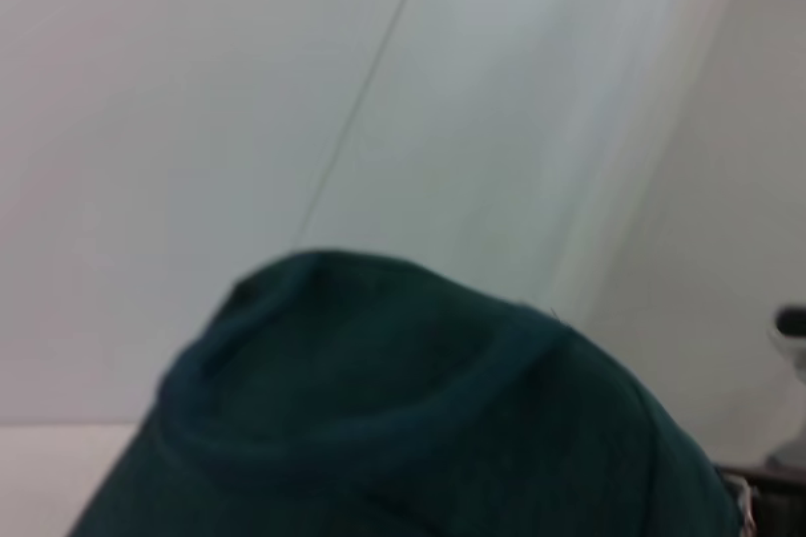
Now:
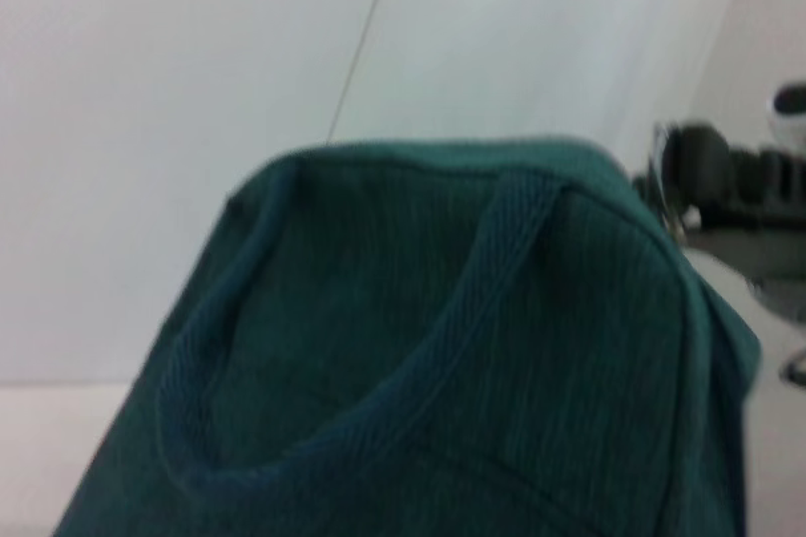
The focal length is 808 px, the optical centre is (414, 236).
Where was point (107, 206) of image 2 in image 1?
[94, 270]
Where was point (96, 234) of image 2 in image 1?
[81, 296]
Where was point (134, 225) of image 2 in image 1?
[118, 287]
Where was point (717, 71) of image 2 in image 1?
[672, 147]
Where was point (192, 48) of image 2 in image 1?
[188, 125]
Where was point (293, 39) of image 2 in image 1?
[282, 116]
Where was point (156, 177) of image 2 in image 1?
[143, 243]
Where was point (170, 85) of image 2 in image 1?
[165, 158]
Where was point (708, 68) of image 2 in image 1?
[663, 144]
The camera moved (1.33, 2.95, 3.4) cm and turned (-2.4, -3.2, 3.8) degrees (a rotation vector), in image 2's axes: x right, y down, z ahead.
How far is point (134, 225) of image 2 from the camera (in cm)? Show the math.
Same point in image 1: (118, 287)
Lens distortion: small
Without the rotation = (118, 287) rotated by (2.4, 3.2, -3.8) degrees = (172, 270)
Disparity in y = 270 - 225 = 45 px
Pixels from centre = 270 - 236 = 34 px
Depth = (focal length · move down - pixels from centre · move ahead) / disparity = (808 · 2.95 - 34 · 3.4) / 45 = (2383.6 - 115.6) / 45 = 2268 / 45 = 50.4 cm
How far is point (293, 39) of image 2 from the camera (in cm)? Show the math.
Same point in image 1: (282, 116)
Lens distortion: small
Without the rotation = (282, 116) rotated by (2.4, 3.2, -3.8) degrees = (318, 90)
Disparity in y = 90 - 39 = 51 px
Pixels from centre = 90 - 236 = -146 px
Depth = (focal length · move down - pixels from centre · move ahead) / disparity = (808 · 2.95 - (-146) · 3.4) / 51 = (2383.6 - (-496.4)) / 51 = 2880 / 51 = 56.5 cm
